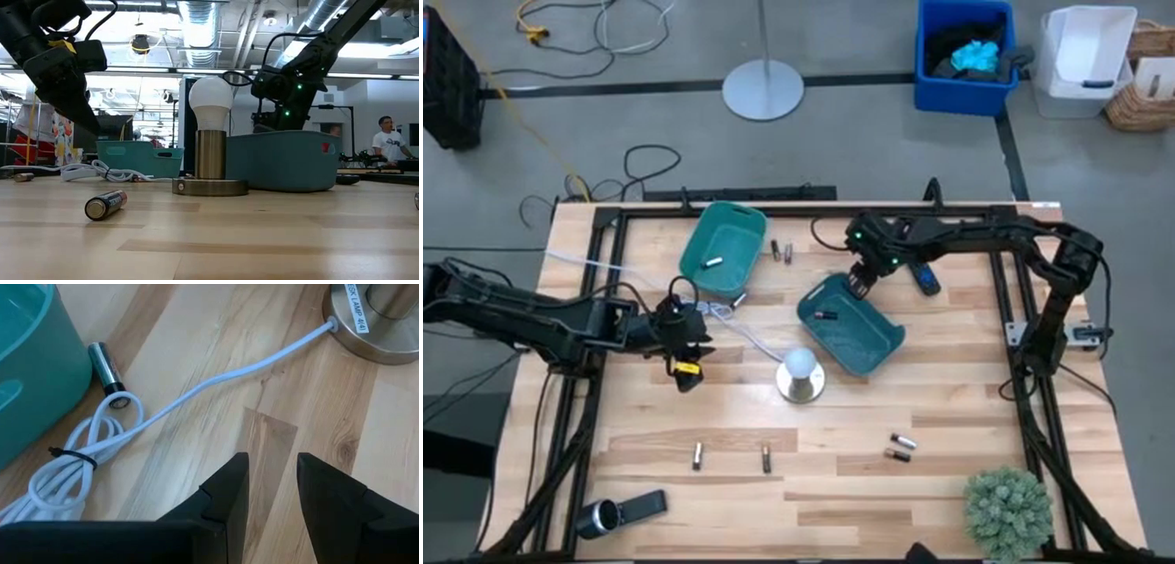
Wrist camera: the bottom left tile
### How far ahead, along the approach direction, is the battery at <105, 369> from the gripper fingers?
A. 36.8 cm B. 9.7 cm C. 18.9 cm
B. 9.7 cm

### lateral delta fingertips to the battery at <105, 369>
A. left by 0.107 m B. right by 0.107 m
A. left by 0.107 m

